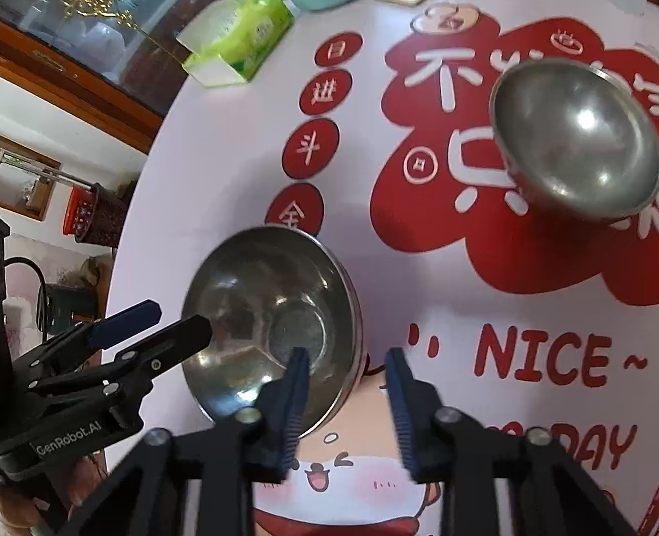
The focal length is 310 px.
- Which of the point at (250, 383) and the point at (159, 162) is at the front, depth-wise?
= point at (250, 383)
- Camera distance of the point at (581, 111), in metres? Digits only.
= 0.122
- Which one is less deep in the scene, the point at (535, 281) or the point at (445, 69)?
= point at (535, 281)
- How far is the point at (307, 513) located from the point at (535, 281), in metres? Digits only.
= 0.235
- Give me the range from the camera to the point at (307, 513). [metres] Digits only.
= 0.184
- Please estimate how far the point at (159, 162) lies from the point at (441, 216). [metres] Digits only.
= 0.382
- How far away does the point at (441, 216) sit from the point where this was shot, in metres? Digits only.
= 0.192
